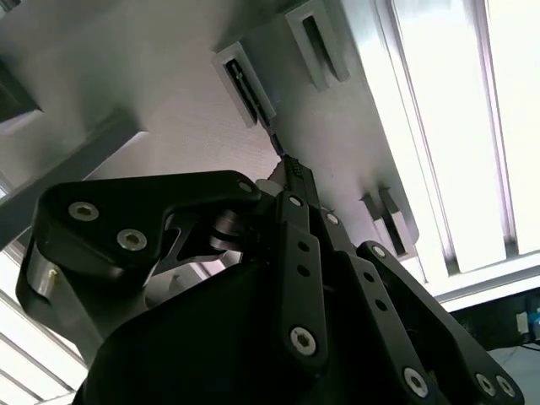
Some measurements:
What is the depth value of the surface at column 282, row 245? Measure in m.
~0.091 m.

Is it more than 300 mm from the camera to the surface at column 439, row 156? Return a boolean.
False

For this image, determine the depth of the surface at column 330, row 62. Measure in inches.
~5.6 in.

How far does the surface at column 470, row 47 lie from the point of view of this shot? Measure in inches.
~6.4 in.

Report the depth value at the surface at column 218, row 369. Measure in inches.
~2.4 in.

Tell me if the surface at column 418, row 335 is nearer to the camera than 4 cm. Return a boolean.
False

